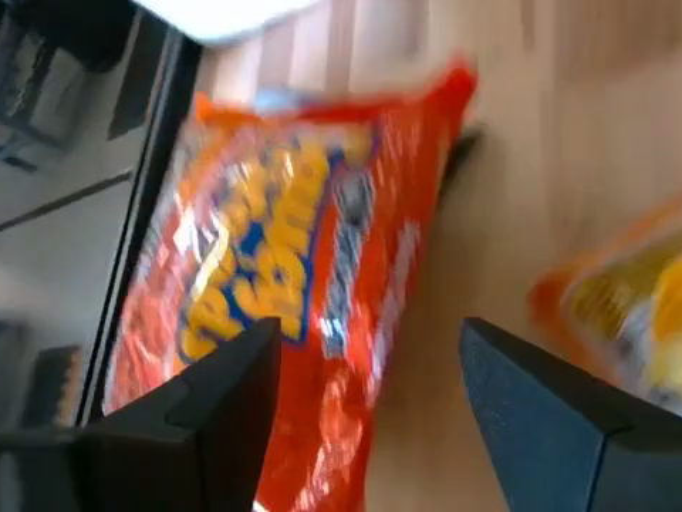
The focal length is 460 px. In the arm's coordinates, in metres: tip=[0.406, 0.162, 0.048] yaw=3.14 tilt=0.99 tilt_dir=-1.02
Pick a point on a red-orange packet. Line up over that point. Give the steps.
Red-orange packet: at (290, 285)
Where the gripper would land: (392, 346)
Error right in the picture ≈ -0.023 m
Error up in the picture ≈ 0.018 m
Picture right, in the arm's axes = (cos(yaw), sin(yaw)) = (cos(3.14), sin(3.14)) = (-1.000, 0.002)
Picture up, in the arm's axes = (-sin(yaw), cos(yaw)) = (-0.002, -1.000)
Move = error right × picture right + error up × picture up = -0.023 × (-1.000, 0.002) + 0.018 × (-0.002, -1.000) = (0.023, -0.018) m
Target = tip + move = (0.406, 0.162) + (0.023, -0.018) = (0.429, 0.144) m
Distance to move = √(0.023² + (-0.018)²) = 0.029 m
Lined up already (within 0.02 m)? 0.029 ≥ 0.02, so no
